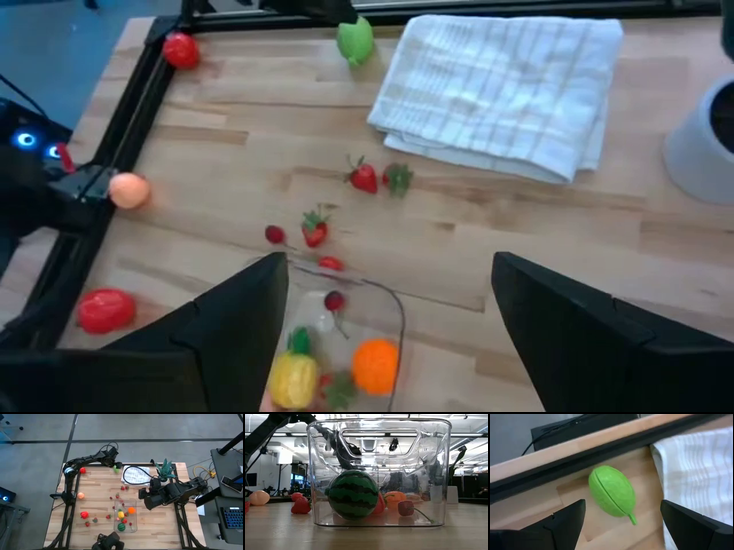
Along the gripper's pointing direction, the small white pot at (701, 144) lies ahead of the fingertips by 209 millimetres.
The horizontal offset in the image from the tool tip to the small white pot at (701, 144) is 270 millimetres to the right.
